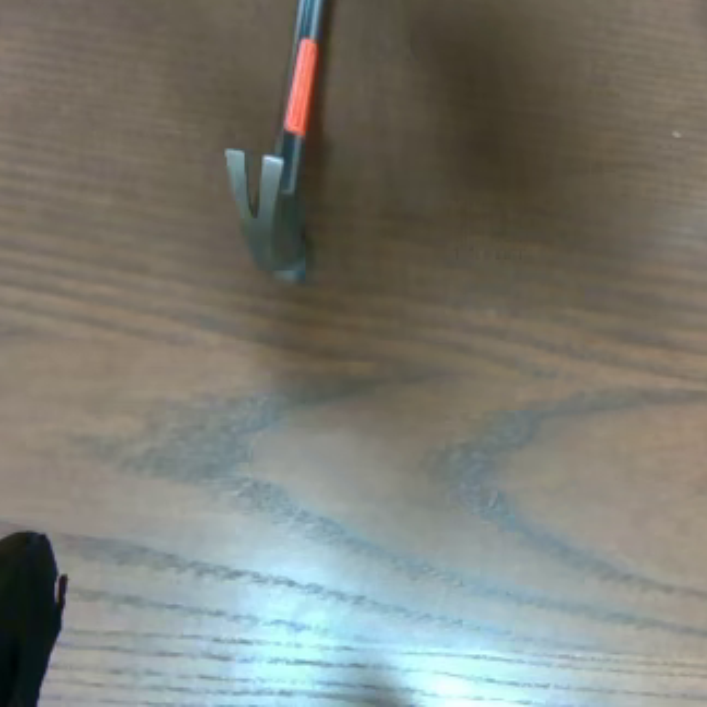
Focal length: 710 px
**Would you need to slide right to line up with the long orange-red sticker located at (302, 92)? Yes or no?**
no

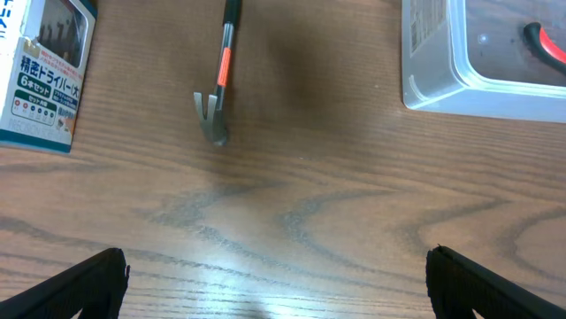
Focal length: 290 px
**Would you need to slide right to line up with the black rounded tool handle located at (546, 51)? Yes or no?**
yes

